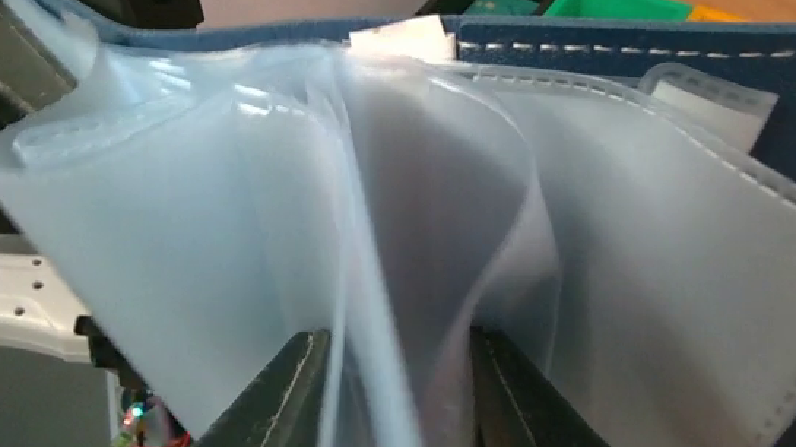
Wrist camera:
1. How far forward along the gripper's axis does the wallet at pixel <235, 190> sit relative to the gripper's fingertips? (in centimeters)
about 0.5 centimeters
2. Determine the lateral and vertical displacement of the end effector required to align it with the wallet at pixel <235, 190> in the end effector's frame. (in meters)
left 0.025 meters, then up 0.029 meters
